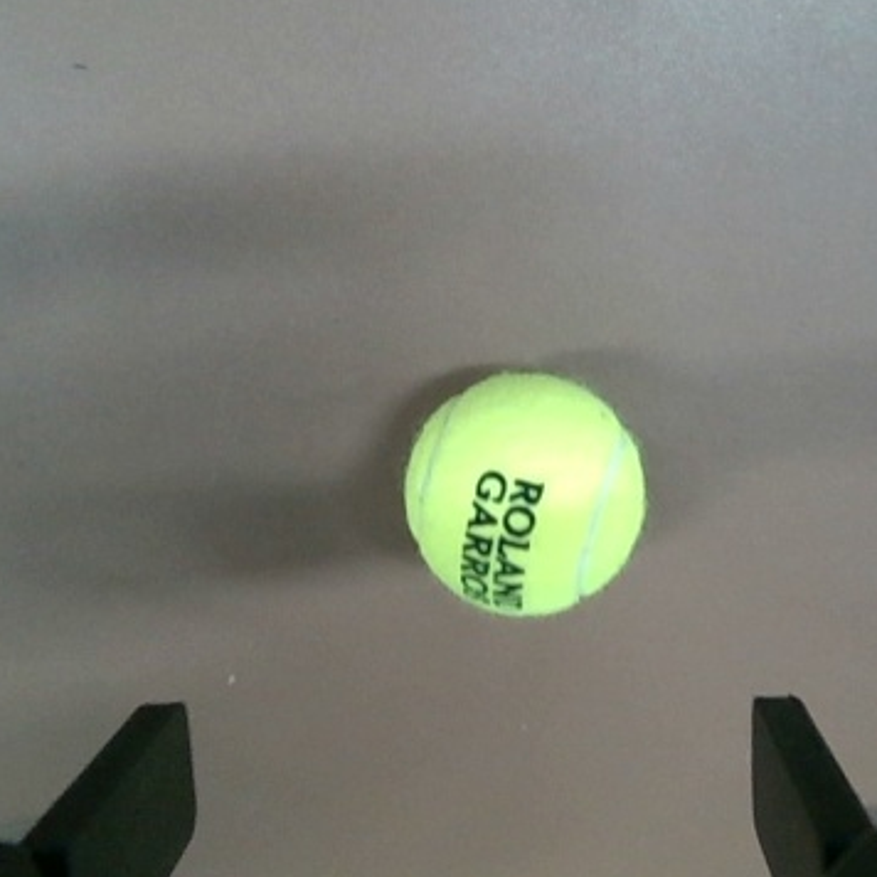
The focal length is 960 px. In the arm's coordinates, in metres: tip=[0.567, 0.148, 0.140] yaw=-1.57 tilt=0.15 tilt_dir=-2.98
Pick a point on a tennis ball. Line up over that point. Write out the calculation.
Tennis ball: pixel (521, 479)
Going straight down, the gripper lands at: (481, 514)
Offset right in the image ≈ 0.011 m
Offset up in the image ≈ 0.009 m
Image right, in the arm's axes = (cos(yaw), sin(yaw)) = (cos(-1.57), sin(-1.57)) = (0.001, -1.000)
Image up, in the arm's axes = (-sin(yaw), cos(yaw)) = (1.000, 0.001)
Move = offset right * image right + offset up * image up = 0.011 * (0.001, -1.000) + 0.009 * (1.000, 0.001) = (0.009, -0.011) m
Target = tip + move = (0.567, 0.148) + (0.009, -0.011) = (0.576, 0.137) m
Distance to move = sqrt(0.009^2 + (-0.011)^2) = 0.014 m
Already lined up (within 0.02 m)? 0.014 < 0.02, so yes
